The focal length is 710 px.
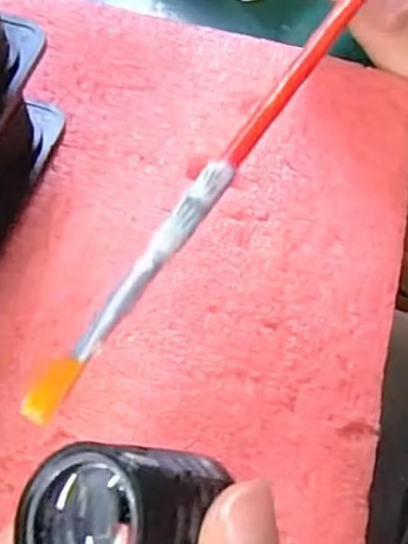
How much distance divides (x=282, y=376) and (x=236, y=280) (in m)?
0.03

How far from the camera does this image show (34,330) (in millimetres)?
192

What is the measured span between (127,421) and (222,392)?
0.99 inches

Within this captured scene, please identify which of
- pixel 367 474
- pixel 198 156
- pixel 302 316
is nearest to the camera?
pixel 367 474

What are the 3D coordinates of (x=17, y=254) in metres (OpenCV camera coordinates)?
(-0.053, -0.005, 0.203)

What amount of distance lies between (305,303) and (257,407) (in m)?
0.03

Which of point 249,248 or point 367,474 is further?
point 249,248

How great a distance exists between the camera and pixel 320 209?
0.699ft

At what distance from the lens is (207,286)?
20.0cm

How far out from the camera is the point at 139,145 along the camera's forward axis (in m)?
0.22

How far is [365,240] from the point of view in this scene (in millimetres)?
207

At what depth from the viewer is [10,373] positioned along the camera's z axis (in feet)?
0.61

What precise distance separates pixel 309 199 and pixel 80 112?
0.08 meters

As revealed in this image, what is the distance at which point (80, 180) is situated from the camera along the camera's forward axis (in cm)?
21.6

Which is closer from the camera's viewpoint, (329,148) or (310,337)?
(310,337)

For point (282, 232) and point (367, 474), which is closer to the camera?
point (367, 474)

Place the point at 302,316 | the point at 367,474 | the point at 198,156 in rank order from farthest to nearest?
the point at 198,156
the point at 302,316
the point at 367,474

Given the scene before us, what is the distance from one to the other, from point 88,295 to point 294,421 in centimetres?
6.6

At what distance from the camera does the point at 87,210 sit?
21.0cm

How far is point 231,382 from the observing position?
18.6 cm

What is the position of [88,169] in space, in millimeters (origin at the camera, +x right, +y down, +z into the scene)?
(-35, -32, 218)

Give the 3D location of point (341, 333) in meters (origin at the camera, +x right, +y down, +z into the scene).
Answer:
(0.038, 0.017, 0.193)

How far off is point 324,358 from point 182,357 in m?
0.04
